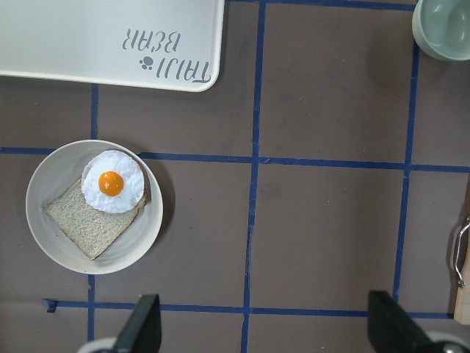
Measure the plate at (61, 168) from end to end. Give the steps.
True span ≈ 19.8 cm
Endpoints: (26, 207), (162, 207)
Span in the image = 162 - 26 = 136 px
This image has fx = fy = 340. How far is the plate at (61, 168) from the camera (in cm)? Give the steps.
Distance = focal length · true span / span in the image = 340 · 19.8 / 136 = 49.5 cm
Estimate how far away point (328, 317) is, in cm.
54.6
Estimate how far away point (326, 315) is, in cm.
54.6
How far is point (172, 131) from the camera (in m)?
0.518
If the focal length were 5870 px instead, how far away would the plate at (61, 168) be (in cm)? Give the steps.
Distance = focal length · true span / span in the image = 5870 · 19.8 / 136 = 854.6 cm
